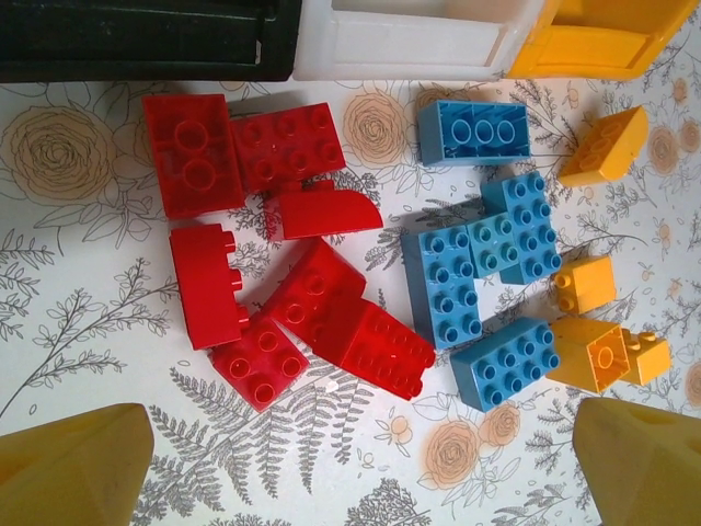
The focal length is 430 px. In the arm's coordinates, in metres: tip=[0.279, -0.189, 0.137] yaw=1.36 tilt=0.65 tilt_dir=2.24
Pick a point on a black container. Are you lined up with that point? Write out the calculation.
Black container: pixel (52, 38)
Spot straight below the gripper: (260, 351)
Gap right in the picture ≈ -0.073 m
Gap up in the picture ≈ 0.110 m
Picture right, in the arm's axes = (cos(yaw), sin(yaw)) = (cos(1.36), sin(1.36)) = (0.209, 0.978)
Picture up, in the arm's axes = (-sin(yaw), cos(yaw)) = (-0.978, 0.209)
Move = gap right · picture right + gap up · picture up = -0.073 · (0.209, 0.978) + 0.110 · (-0.978, 0.209) = (-0.123, -0.048) m
Target = tip + move = (0.279, -0.189) + (-0.123, -0.048) = (0.156, -0.237) m
Length of the move = √((-0.123)² + (-0.048)²) = 0.132 m
Lined up (within 0.02 m)? 0.132 ≥ 0.02, so no
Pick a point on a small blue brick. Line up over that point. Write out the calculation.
Small blue brick: pixel (505, 362)
Spot straight below the gripper: (260, 351)
Gap right in the picture ≈ 0.138 m
Gap up in the picture ≈ -0.018 m
Picture right, in the arm's axes = (cos(yaw), sin(yaw)) = (cos(1.36), sin(1.36)) = (0.209, 0.978)
Picture up, in the arm's axes = (-sin(yaw), cos(yaw)) = (-0.978, 0.209)
Move = gap right · picture right + gap up · picture up = 0.138 · (0.209, 0.978) + (-0.018) · (-0.978, 0.209) = (0.046, 0.131) m
Target = tip + move = (0.279, -0.189) + (0.046, 0.131) = (0.325, -0.058) m
Length of the move = √(0.046² + 0.131²) = 0.139 m
Already lined up (within 0.02 m)? 0.139 ≥ 0.02, so no
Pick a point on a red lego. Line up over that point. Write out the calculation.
Red lego: pixel (188, 125)
Spot straight below the gripper: (260, 351)
Gap right in the picture ≈ -0.030 m
Gap up in the picture ≈ 0.095 m
Picture right, in the arm's axes = (cos(yaw), sin(yaw)) = (cos(1.36), sin(1.36)) = (0.209, 0.978)
Picture up, in the arm's axes = (-sin(yaw), cos(yaw)) = (-0.978, 0.209)
Move = gap right · picture right + gap up · picture up = -0.030 · (0.209, 0.978) + 0.095 · (-0.978, 0.209) = (-0.099, -0.009) m
Target = tip + move = (0.279, -0.189) + (-0.099, -0.009) = (0.180, -0.198) m
Length of the move = √((-0.099)² + (-0.009)²) = 0.099 m
Already lined up (within 0.02 m)? 0.099 ≥ 0.02, so no
